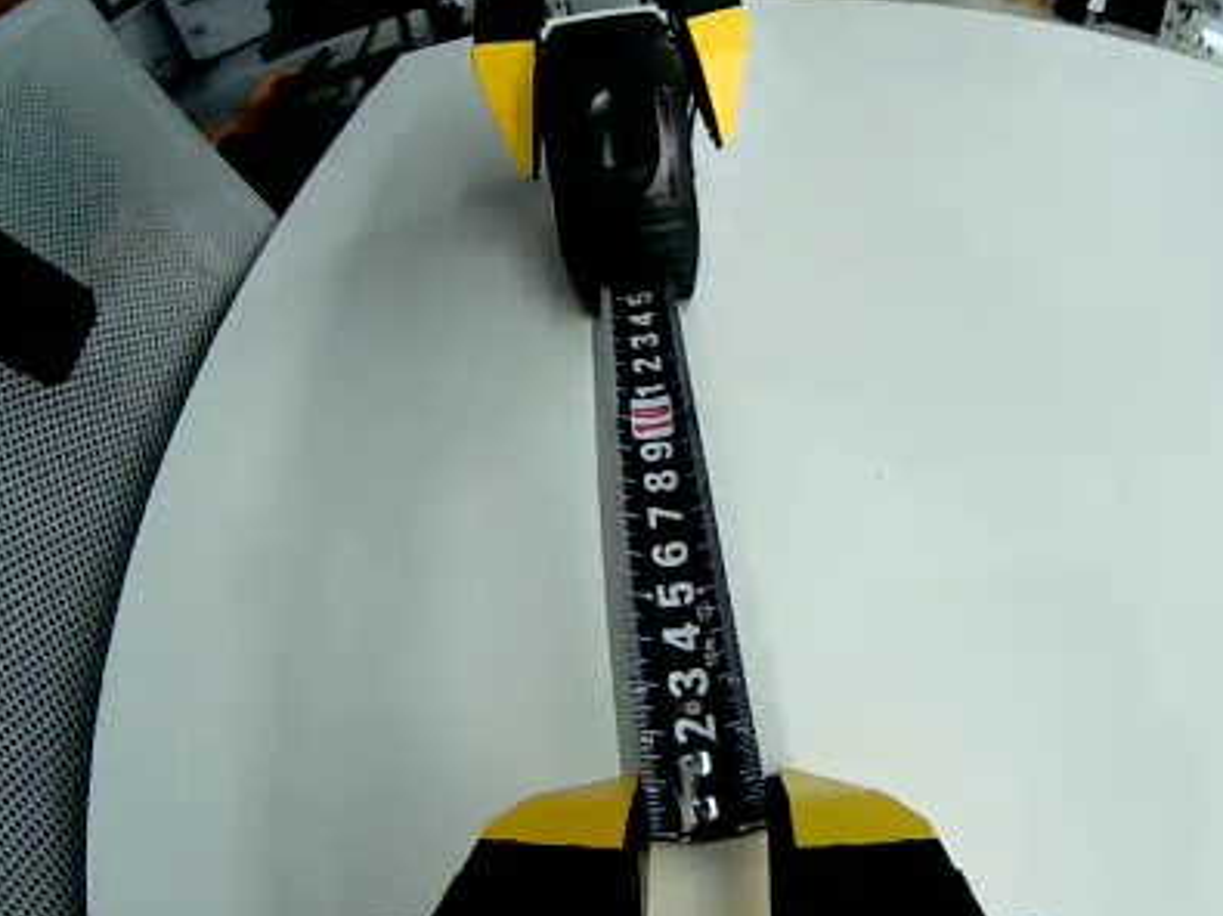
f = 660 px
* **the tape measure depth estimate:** 0.12 m.
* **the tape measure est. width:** 0.02 m.
